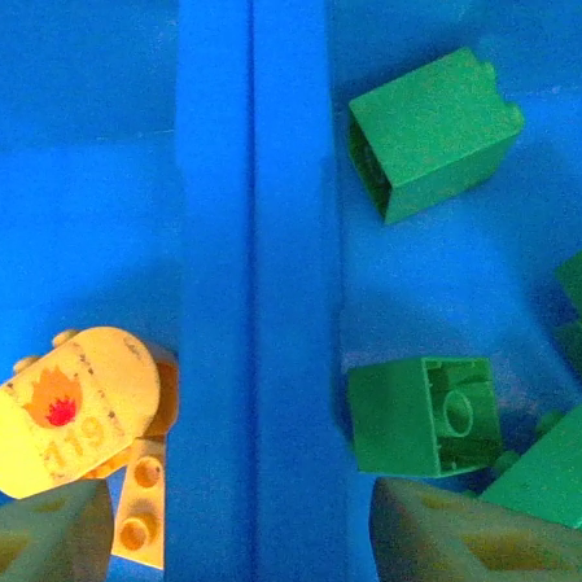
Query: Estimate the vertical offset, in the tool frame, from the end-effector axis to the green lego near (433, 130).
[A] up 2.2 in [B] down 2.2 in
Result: [A] up 2.2 in
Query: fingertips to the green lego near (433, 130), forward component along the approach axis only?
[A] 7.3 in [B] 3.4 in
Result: [B] 3.4 in
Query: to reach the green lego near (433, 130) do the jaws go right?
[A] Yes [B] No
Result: [A] Yes
